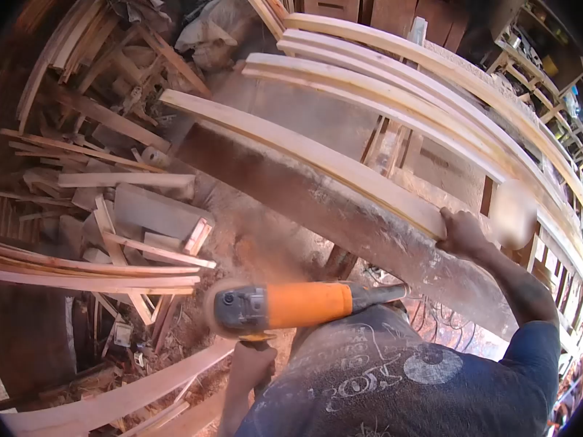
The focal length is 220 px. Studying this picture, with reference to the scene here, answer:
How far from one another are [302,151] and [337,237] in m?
0.234

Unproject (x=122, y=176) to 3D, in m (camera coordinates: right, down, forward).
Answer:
(-1.170, -0.308, 1.216)

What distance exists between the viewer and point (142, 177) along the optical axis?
1288mm

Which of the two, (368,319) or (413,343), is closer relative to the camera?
(413,343)

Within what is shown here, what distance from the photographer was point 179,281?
136.4 centimetres

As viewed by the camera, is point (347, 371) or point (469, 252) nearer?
point (347, 371)

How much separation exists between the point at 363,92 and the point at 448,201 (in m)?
0.405

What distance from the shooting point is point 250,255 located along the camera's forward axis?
1419 mm

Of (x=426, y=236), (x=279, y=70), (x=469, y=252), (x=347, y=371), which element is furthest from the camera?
(x=279, y=70)

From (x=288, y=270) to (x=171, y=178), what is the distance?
3.433 ft

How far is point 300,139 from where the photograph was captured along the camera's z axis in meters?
0.564

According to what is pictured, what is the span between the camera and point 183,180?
1466mm

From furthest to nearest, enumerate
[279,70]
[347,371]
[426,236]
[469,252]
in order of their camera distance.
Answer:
[279,70] → [426,236] → [469,252] → [347,371]

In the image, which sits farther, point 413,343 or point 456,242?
point 456,242

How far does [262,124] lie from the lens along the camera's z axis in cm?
56.1

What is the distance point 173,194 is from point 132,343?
1.395 m

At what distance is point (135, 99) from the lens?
1.283 meters

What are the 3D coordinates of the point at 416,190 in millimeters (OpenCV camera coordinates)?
(347, -80, 552)

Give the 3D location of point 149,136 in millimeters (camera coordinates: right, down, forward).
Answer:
(-1128, -666, 1438)

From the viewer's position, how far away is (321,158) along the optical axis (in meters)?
0.546

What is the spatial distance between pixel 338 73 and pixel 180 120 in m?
1.594

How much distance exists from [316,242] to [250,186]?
0.852m

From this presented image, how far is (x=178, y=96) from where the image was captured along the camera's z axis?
0.549 metres
